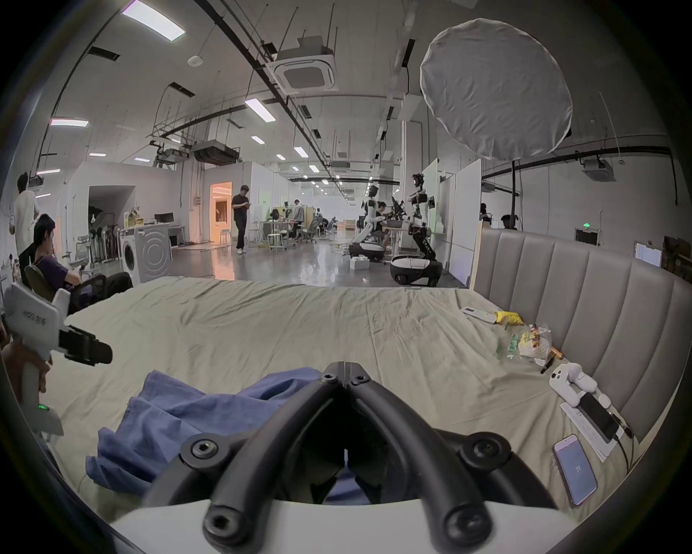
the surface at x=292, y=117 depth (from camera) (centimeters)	410.5
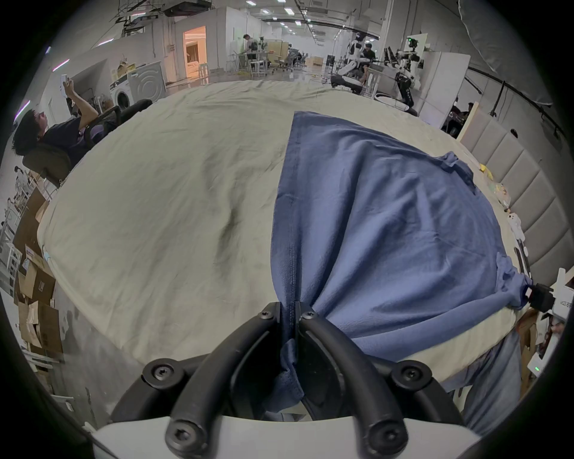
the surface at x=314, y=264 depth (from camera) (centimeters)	14.8
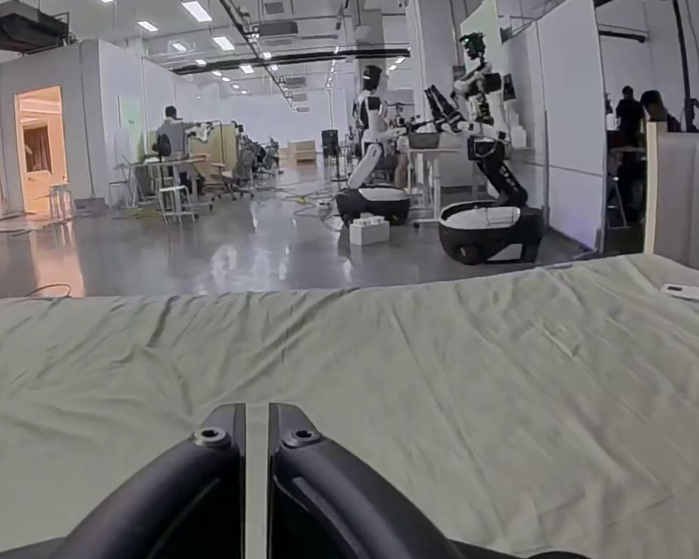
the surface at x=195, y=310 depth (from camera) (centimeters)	93.1
